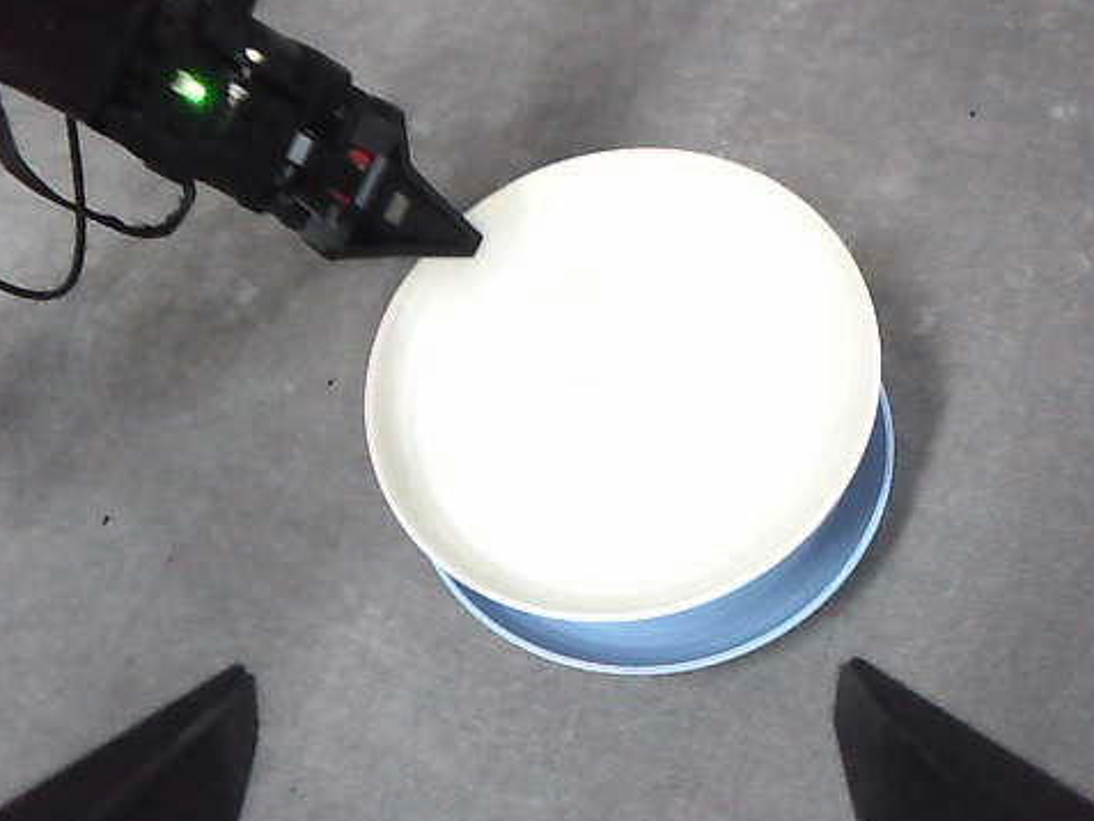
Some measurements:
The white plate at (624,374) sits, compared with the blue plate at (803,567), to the left in the photo.
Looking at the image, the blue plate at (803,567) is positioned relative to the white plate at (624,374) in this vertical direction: down.
